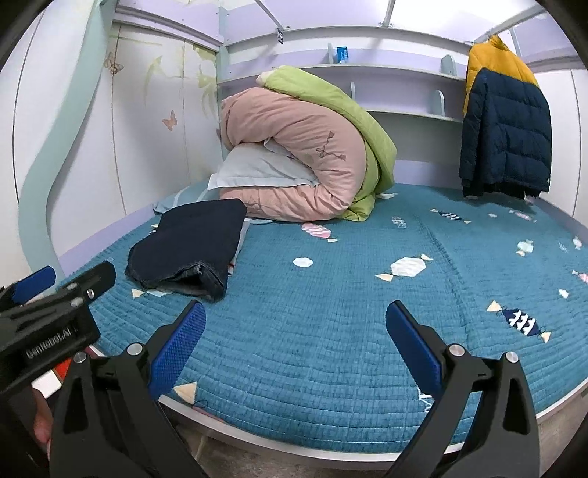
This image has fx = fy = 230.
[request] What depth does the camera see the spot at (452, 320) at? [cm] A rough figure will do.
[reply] around 28 centimetres
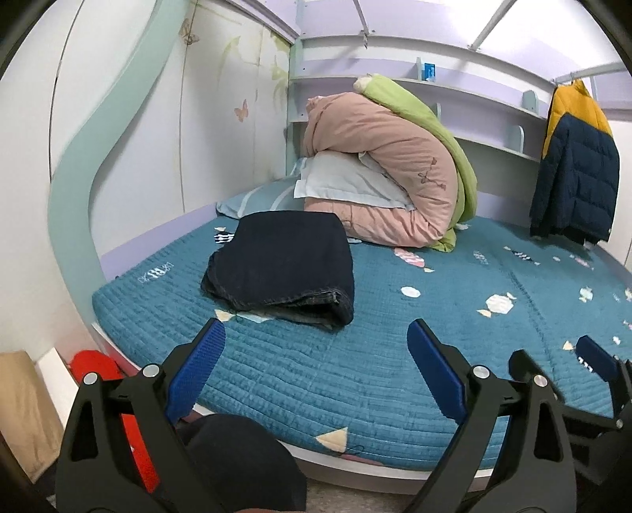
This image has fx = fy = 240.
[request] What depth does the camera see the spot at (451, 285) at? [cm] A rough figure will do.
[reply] around 50 centimetres
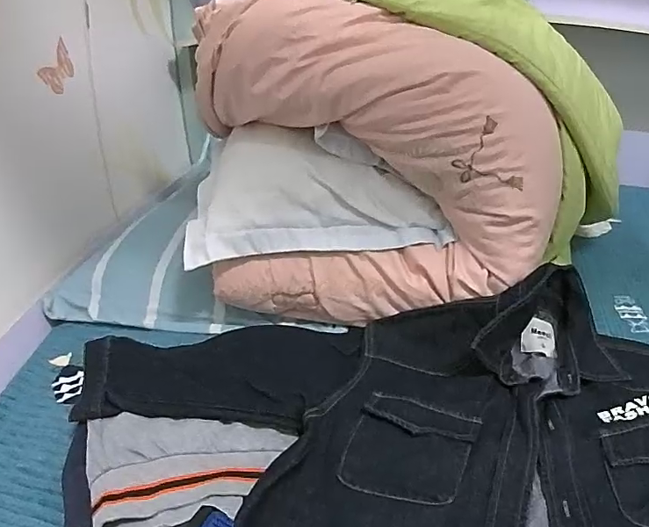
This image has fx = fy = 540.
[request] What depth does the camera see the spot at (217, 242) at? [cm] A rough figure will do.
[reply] around 67 centimetres
